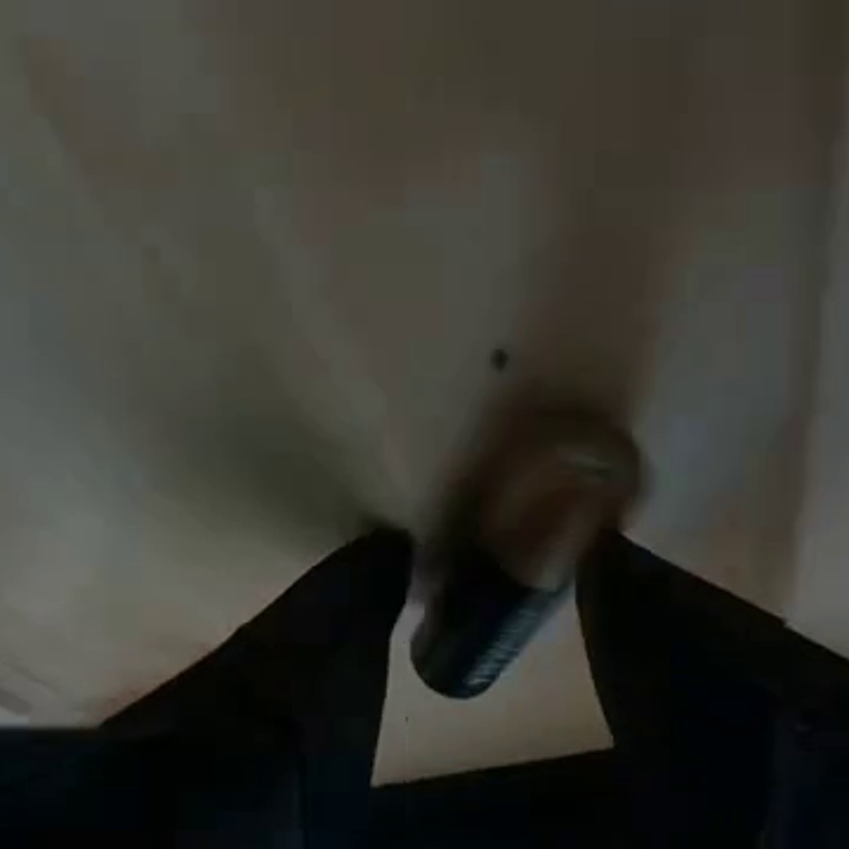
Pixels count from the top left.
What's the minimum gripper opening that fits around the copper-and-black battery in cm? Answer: 1.7
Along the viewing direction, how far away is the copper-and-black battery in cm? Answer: 8.9
